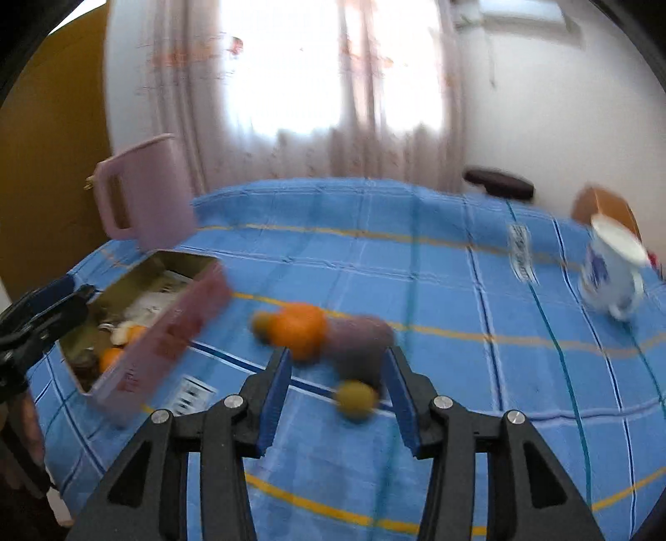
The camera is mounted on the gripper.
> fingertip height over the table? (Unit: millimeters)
57 millimeters
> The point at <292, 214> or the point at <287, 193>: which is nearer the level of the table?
the point at <292, 214>
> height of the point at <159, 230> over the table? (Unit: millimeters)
35 millimeters
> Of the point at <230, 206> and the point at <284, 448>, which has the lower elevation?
the point at <284, 448>
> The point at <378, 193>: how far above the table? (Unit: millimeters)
50 millimeters
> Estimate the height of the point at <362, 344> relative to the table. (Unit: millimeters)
38 millimeters
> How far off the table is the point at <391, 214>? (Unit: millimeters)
28 millimeters
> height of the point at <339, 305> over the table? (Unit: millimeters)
0 millimeters
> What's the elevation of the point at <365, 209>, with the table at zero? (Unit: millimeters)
31 millimeters
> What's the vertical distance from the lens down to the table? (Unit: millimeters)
164 millimeters
